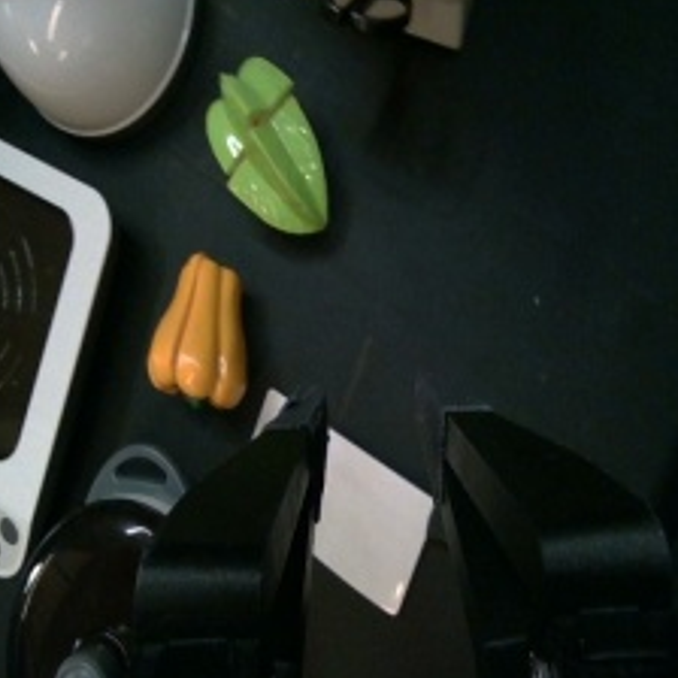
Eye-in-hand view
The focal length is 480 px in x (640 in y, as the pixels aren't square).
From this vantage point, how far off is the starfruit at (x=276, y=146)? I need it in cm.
24.6 centimeters
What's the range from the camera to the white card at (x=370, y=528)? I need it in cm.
26.0 centimeters
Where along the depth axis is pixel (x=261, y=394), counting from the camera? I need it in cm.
27.7 centimeters
